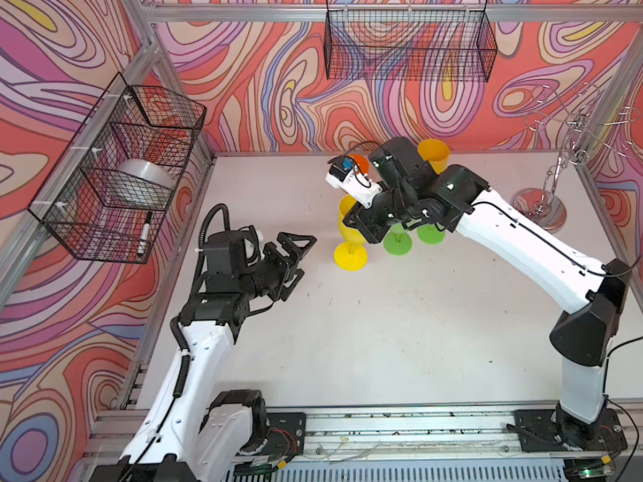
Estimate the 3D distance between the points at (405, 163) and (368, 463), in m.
0.56
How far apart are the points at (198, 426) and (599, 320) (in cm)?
47.8
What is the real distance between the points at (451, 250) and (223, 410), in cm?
61.5
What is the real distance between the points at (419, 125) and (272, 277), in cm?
70.2
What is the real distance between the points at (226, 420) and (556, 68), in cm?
109.7
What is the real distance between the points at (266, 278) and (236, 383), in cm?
26.8
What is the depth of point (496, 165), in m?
1.23
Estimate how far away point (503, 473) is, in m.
0.71
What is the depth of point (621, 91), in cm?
108.8
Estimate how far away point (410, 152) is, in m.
0.57
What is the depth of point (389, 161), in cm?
56.8
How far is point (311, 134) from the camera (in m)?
1.22
